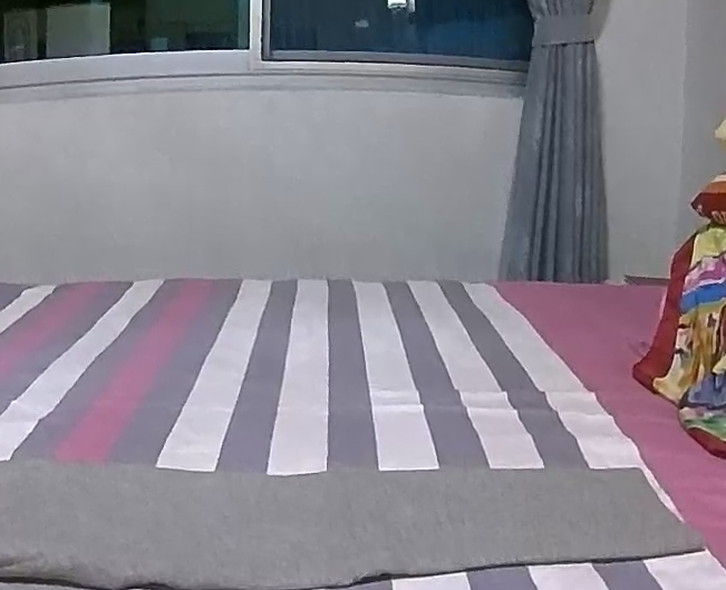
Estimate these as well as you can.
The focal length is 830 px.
camera range gap the surface at 679,436 over the surface at 311,540 ... 236 mm
distant one of the surface at 424,379, the surface at 28,547 ... The surface at 424,379
depth reading for the surface at 239,383 ... 933 mm
the surface at 287,70 distance to camera ... 2137 mm
